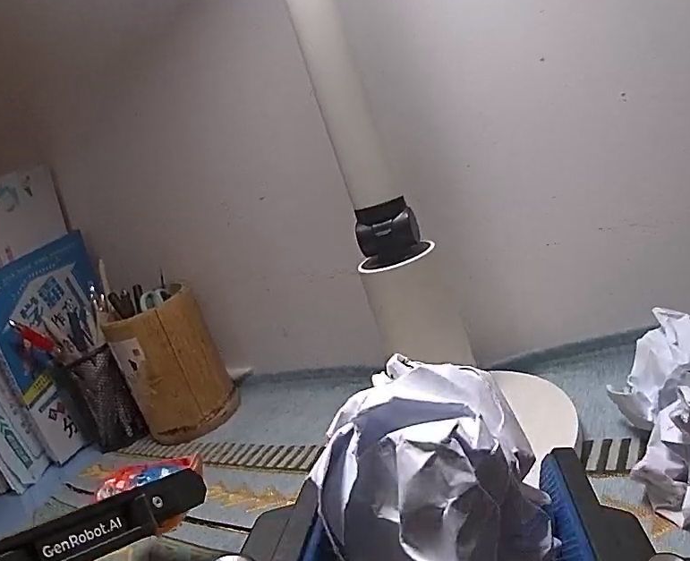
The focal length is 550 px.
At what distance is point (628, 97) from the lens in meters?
0.279

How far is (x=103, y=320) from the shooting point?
1.674ft

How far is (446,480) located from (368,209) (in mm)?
230

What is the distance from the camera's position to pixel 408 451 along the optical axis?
92 mm

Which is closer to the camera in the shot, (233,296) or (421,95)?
(421,95)

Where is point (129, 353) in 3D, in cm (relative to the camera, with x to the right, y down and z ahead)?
(-18.7, 6.0, 44.9)

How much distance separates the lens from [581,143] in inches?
11.95

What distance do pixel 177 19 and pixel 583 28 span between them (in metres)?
0.323

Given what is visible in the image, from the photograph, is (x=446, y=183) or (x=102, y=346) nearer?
(x=446, y=183)

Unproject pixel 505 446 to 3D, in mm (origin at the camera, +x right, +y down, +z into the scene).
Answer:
(29, 31, 96)

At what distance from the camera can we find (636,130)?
0.929 ft

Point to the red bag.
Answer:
(140,480)

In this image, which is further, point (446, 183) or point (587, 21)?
point (446, 183)

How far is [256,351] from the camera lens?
50.7 centimetres

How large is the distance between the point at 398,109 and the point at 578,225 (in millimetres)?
139

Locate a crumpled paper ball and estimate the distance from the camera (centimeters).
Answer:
(435,485), 8.9 centimeters

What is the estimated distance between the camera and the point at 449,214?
1.191ft

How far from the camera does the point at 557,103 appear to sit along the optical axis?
302 mm

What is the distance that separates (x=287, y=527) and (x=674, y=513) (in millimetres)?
193
